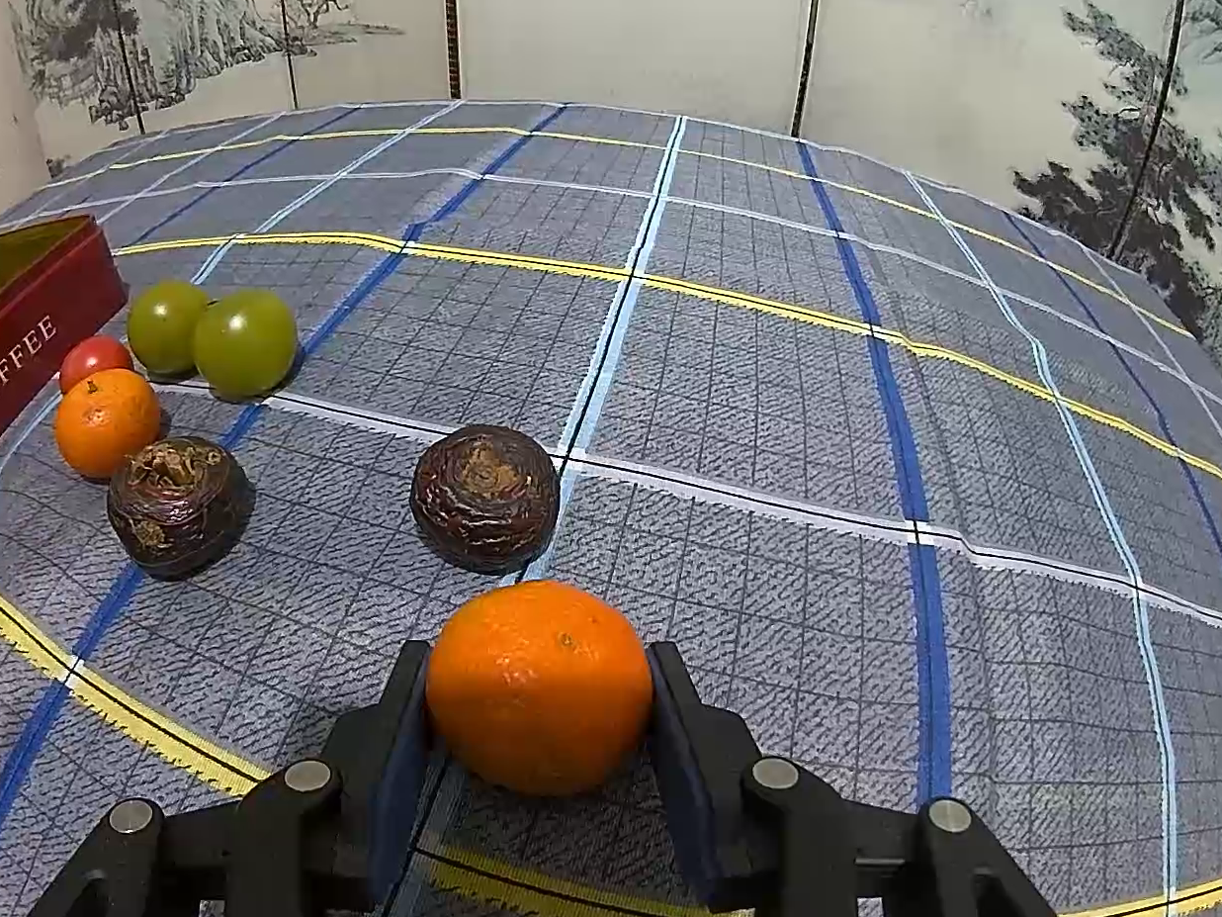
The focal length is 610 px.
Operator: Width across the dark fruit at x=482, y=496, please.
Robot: The width across the dark fruit at x=482, y=496 works out to 0.03 metres.
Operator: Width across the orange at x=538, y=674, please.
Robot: The width across the orange at x=538, y=674 works out to 0.04 metres.
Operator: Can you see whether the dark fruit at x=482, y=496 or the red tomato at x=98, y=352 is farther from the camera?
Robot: As for the dark fruit at x=482, y=496 and the red tomato at x=98, y=352, the farther away is the red tomato.
